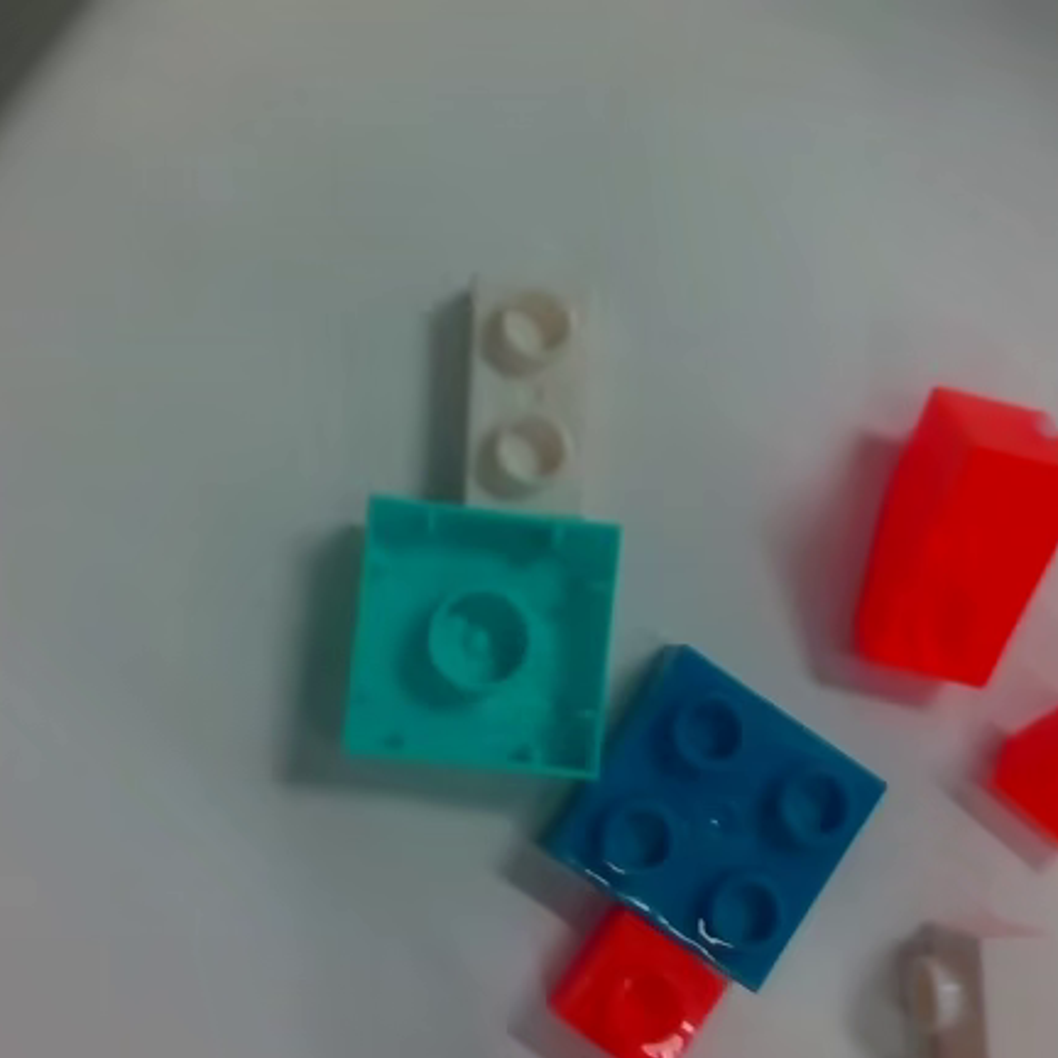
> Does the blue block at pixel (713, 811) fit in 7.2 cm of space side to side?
yes
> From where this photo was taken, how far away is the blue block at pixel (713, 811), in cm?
approximately 18.6 cm
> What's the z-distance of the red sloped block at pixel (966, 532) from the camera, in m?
approximately 0.182 m
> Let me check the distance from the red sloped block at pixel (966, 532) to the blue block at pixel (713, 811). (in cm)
approximately 4.6 cm
